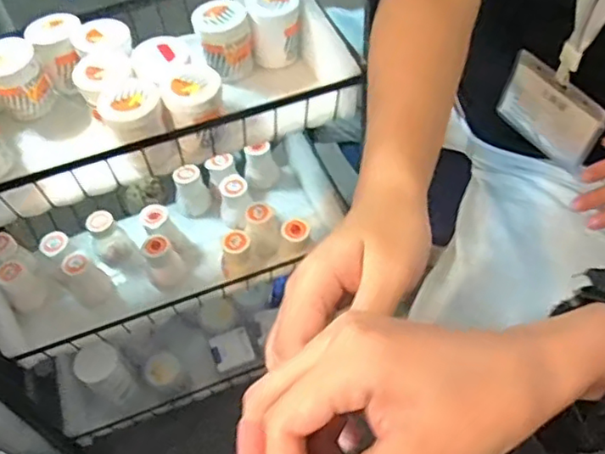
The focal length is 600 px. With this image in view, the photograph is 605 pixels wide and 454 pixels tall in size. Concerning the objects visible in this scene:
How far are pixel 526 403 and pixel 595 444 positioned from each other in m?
0.092

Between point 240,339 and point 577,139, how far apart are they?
601 mm

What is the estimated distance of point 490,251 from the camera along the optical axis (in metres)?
0.624

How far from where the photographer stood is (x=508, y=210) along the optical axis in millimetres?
653

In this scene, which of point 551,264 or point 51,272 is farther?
point 51,272

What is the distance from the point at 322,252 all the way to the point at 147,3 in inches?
20.06

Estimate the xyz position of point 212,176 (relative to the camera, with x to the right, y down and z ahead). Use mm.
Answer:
(-129, -73, 864)

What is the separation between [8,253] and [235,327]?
1.180ft

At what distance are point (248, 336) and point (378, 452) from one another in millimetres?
790

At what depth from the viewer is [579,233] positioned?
60.5 cm

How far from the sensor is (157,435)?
1.022 meters

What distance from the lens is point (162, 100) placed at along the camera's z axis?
0.548 m

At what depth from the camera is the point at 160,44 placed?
592 mm

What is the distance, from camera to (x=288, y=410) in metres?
0.214

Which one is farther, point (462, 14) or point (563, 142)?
point (563, 142)

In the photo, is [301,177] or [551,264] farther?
[301,177]

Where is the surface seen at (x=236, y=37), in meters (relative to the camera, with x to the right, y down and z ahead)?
(-0.067, -0.192, 0.616)

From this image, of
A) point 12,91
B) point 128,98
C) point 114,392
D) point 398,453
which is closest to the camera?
point 398,453

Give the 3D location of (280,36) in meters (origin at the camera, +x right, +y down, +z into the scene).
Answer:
(-0.023, -0.201, 0.640)

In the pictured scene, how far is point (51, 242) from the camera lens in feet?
2.571

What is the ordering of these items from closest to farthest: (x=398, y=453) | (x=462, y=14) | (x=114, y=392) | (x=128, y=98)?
(x=398, y=453) < (x=462, y=14) < (x=128, y=98) < (x=114, y=392)

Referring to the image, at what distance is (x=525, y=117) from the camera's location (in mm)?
602

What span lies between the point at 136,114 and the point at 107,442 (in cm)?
66.9
